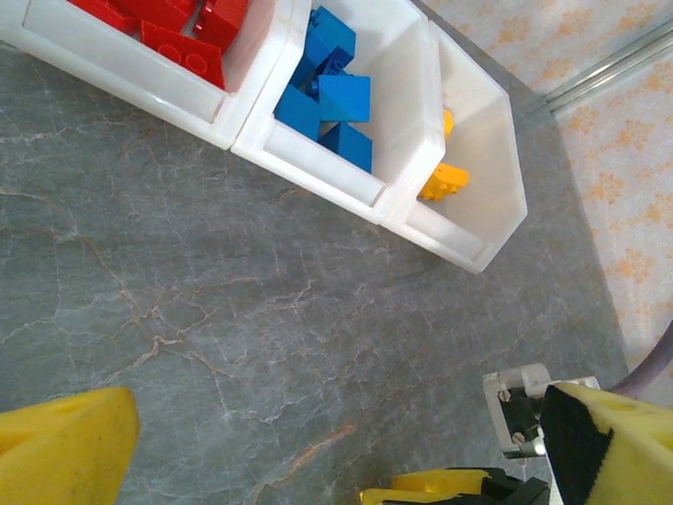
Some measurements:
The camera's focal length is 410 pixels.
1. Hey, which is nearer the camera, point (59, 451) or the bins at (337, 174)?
Point (59, 451), by the look of it.
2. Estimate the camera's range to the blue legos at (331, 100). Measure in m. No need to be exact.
I'd estimate 0.30 m.
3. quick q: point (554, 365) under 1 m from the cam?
Yes.
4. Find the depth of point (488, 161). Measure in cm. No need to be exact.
That's 39 cm.
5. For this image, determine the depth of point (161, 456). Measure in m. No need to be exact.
Around 0.19 m.
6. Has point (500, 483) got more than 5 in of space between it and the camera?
Yes.
